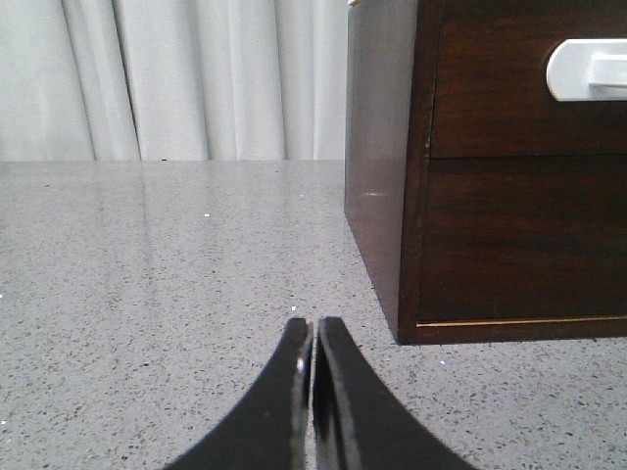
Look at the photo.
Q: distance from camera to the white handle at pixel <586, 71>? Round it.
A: From where the picture was taken, the white handle at pixel <586, 71> is about 0.24 metres away.
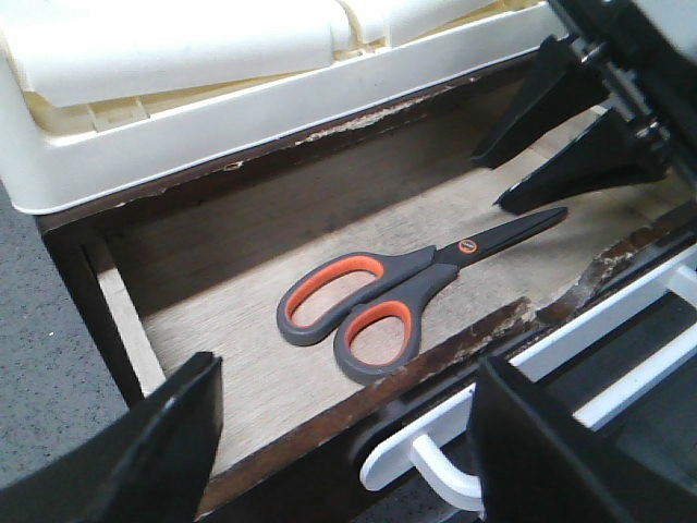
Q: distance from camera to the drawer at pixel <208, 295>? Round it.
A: From where the picture was taken, the drawer at pixel <208, 295> is about 0.31 metres away.
